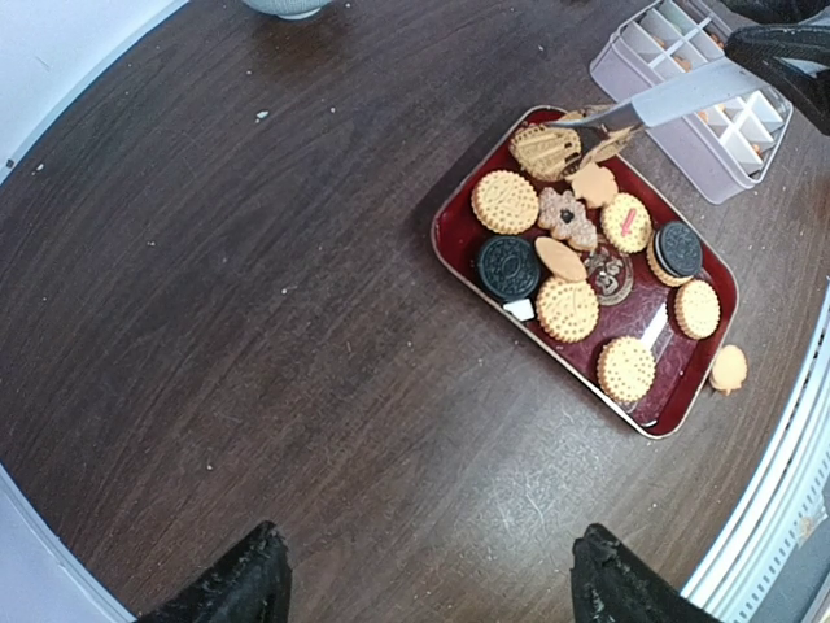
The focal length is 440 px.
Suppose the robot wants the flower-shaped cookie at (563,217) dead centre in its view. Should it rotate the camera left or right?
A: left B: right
B
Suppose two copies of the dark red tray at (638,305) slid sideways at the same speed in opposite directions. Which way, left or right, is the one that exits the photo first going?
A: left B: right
B
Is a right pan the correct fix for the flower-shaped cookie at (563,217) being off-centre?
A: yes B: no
A
